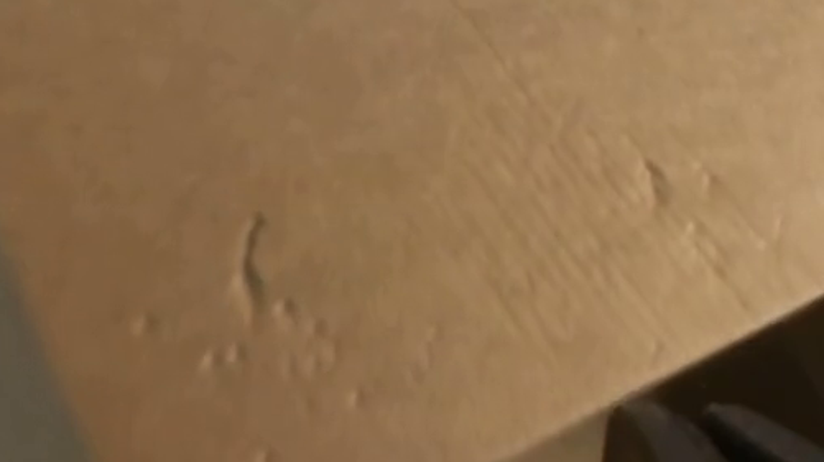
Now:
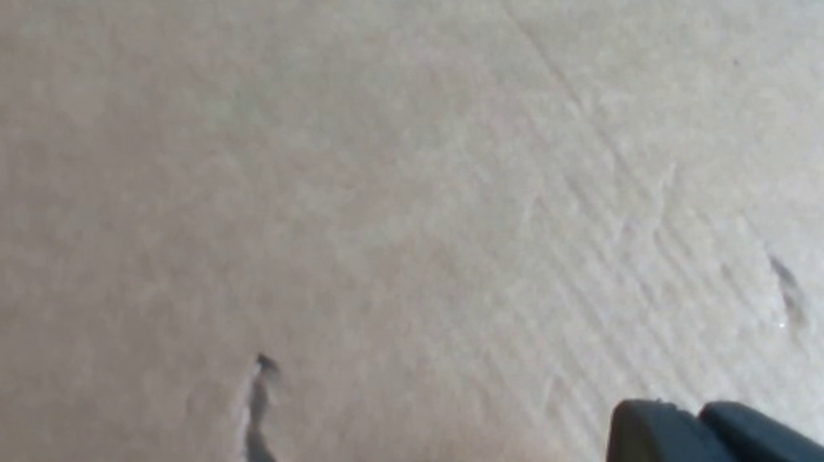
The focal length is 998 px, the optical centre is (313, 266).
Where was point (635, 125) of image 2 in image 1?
[546, 76]
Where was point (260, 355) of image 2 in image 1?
[256, 216]
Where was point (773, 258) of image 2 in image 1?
[649, 162]
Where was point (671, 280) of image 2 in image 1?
[560, 176]
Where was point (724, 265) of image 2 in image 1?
[605, 166]
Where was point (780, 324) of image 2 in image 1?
[646, 205]
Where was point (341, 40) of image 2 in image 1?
[327, 29]
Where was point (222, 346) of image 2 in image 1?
[232, 210]
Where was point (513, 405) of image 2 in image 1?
[426, 249]
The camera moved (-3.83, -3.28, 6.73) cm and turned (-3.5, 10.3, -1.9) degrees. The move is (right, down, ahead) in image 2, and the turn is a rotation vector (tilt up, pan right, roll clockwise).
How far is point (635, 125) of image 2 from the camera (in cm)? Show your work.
Match in image 1: (546, 76)
Lens distortion: small
Without the rotation = (546, 76) rotated by (3.5, -10.3, 1.9) degrees = (371, 22)
Disparity in x = 371 − 635 = -264 px
Pixels from centre = 371 − 313 = 58 px
Depth = (focal length × move right − pixels from centre × move ahead) / disparity = (998 × (-3.83) − 58 × 6.73) / (-264) = (-3822.34 − 390.34) / (-264) = -4212.68 / (-264) = 16.0 cm
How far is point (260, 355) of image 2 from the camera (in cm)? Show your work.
Match in image 1: (256, 216)
Lens distortion: small
Without the rotation = (256, 216) rotated by (3.5, -10.3, 1.9) degrees = (74, 147)
Disparity in y = 147 − 355 = -208 px
Pixels from centre = 147 − 266 = -119 px
Depth = (focal length × move down − pixels from centre × move ahead) / disparity = (998 × (-3.28) − (-119) × 6.73) / (-208) = (-3273.44 − (-800.87)) / (-208) = -2472.57 / (-208) = 11.9 cm
